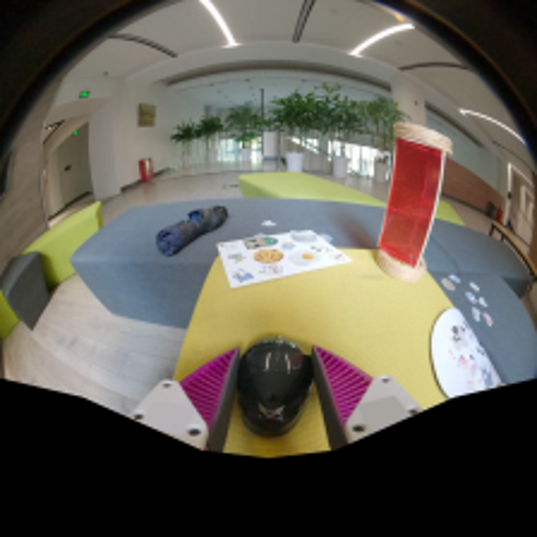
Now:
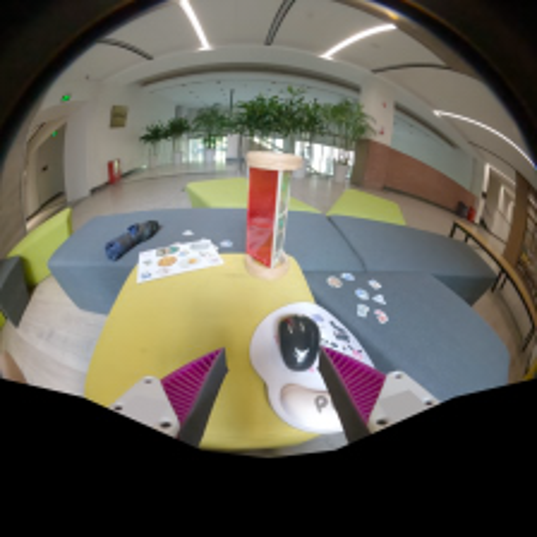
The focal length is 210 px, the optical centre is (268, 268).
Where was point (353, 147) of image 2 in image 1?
[392, 145]
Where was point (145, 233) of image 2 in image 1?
[212, 221]
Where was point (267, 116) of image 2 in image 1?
[305, 112]
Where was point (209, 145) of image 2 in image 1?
[243, 144]
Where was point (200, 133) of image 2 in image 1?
[233, 132]
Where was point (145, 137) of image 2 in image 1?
[176, 137]
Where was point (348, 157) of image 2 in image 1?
[387, 155]
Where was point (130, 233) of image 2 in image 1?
[192, 221]
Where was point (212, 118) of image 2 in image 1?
[245, 117]
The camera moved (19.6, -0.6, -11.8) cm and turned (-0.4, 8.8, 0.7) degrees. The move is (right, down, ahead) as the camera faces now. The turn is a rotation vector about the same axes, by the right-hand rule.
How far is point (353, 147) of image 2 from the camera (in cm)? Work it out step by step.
In image 1: (392, 145)
Lens distortion: too large to triangulate
Estimated depth: about 387.9 cm
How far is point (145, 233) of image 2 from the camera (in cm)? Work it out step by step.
In image 1: (212, 221)
Lens distortion: too large to triangulate
Estimated depth: about 63.5 cm
